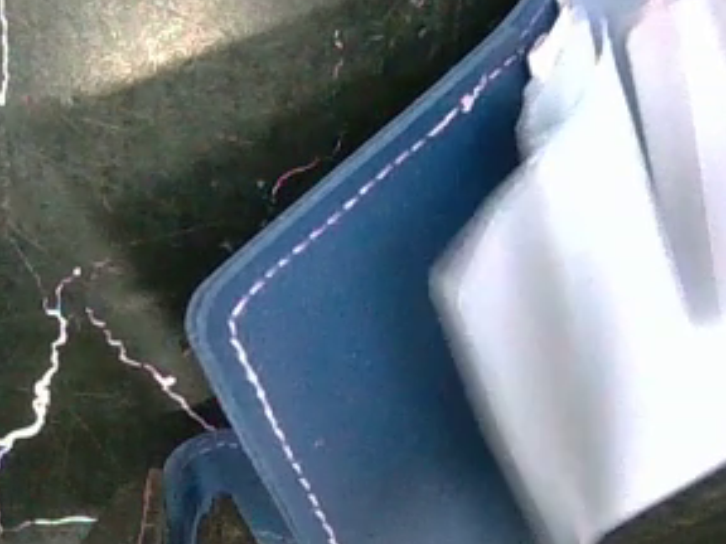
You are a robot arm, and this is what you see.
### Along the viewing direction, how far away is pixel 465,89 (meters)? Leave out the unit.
0.129

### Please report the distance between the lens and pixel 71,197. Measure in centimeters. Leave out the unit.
13.4

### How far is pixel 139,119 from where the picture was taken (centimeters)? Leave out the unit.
13.4

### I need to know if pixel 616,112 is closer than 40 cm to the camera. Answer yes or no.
yes

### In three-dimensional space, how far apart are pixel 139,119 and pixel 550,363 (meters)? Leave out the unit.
0.062

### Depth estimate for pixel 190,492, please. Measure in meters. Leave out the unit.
0.144

